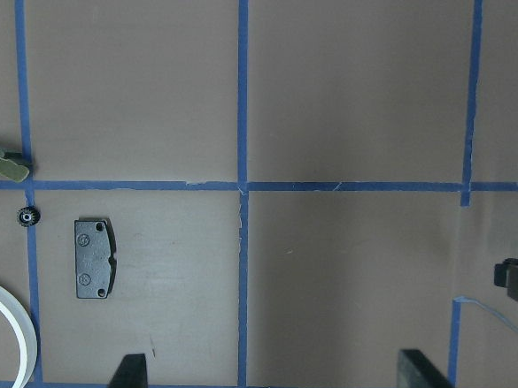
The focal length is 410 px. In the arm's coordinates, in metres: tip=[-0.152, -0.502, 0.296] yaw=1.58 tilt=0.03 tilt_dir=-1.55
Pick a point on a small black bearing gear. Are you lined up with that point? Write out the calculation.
Small black bearing gear: pixel (28, 216)
Spot straight below the gripper: (257, 236)
Gap right in the image: about -0.252 m
Gap up in the image: about 0.024 m
Image right, in the arm's axes = (cos(yaw), sin(yaw)) = (cos(1.58), sin(1.58)) = (-0.009, 1.000)
Image up, in the arm's axes = (-sin(yaw), cos(yaw)) = (-1.000, -0.009)
Move = gap right * image right + gap up * image up = -0.252 * (-0.009, 1.000) + 0.024 * (-1.000, -0.009) = (-0.022, -0.252) m
New position = tip + move = (-0.152, -0.502) + (-0.022, -0.252) = (-0.174, -0.754) m
Distance to move = sqrt((-0.022)^2 + (-0.252)^2) = 0.253 m
Lined up (within 0.02 m)? 0.253 >= 0.02, so no
